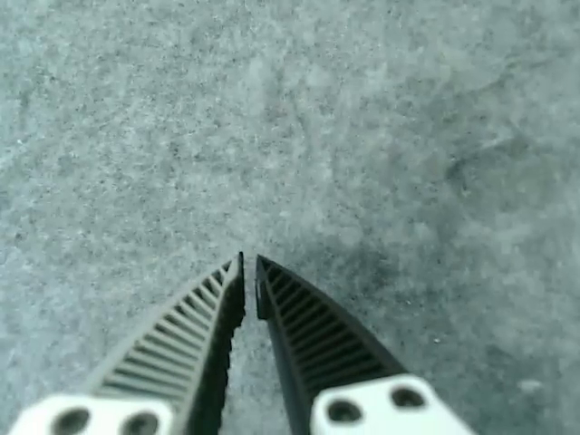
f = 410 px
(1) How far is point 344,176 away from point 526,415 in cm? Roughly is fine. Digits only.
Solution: 10
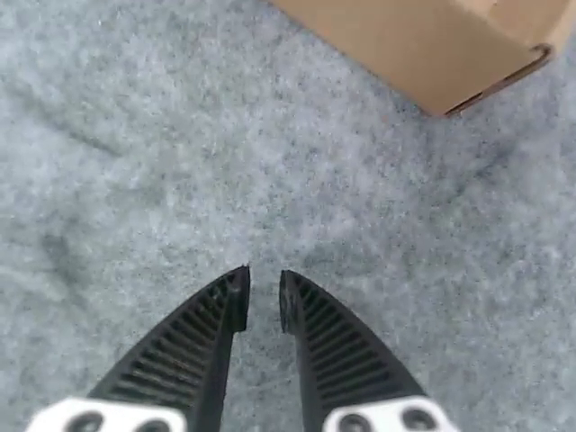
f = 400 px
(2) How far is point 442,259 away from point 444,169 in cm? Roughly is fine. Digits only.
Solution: 3
